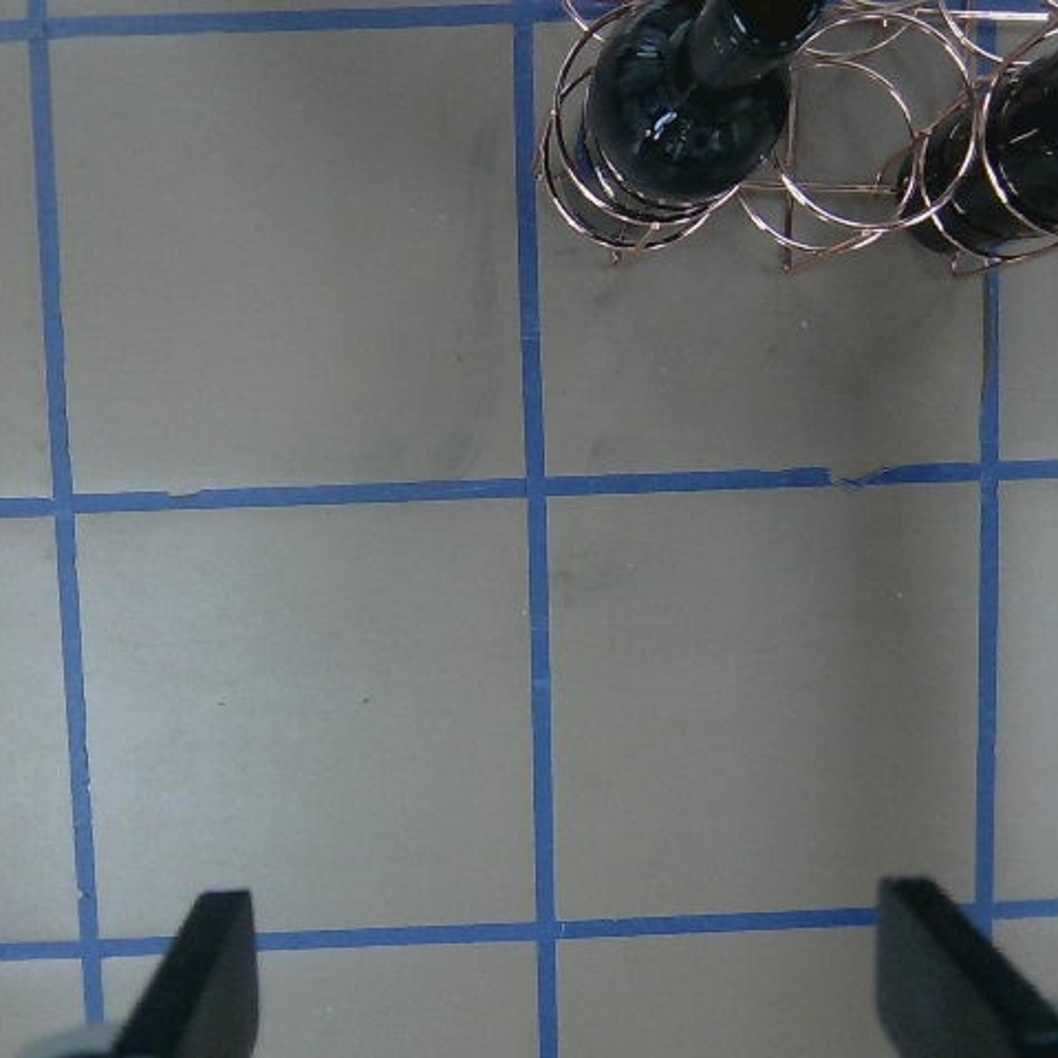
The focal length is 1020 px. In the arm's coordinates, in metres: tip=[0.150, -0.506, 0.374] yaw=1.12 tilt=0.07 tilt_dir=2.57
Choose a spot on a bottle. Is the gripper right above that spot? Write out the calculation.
Bottle: pixel (686, 98)
Where the gripper would land: (503, 621)
Offset right in the image ≈ 0.058 m
Offset up in the image ≈ 0.196 m
Image right, in the arm's axes = (cos(yaw), sin(yaw)) = (cos(1.12), sin(1.12)) = (0.436, 0.900)
Image up, in the arm's axes = (-sin(yaw), cos(yaw)) = (-0.900, 0.436)
Move = offset right × image right + offset up × image up = 0.058 × (0.436, 0.900) + 0.196 × (-0.900, 0.436) = (-0.151, 0.138) m
Target = tip + move = (0.150, -0.506) + (-0.151, 0.138) = (-0.001, -0.368) m
Length of the move = √((-0.151)² + 0.138²) = 0.205 m
Lined up (within 0.02 m)? 0.205 ≥ 0.02, so no
